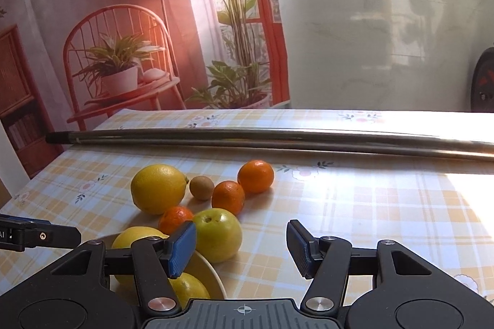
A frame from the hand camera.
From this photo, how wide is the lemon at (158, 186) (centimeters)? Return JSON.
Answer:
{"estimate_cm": 6.0}
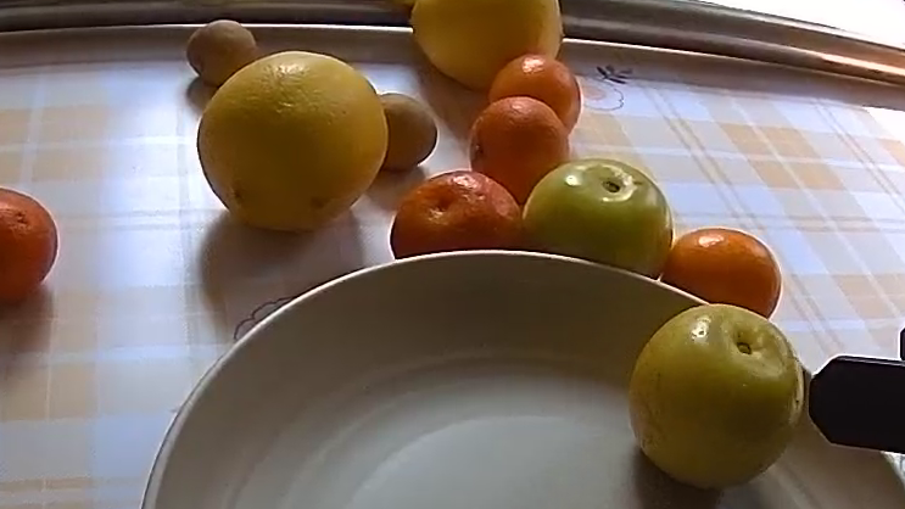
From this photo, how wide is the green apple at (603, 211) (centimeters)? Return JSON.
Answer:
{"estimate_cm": 4.5}
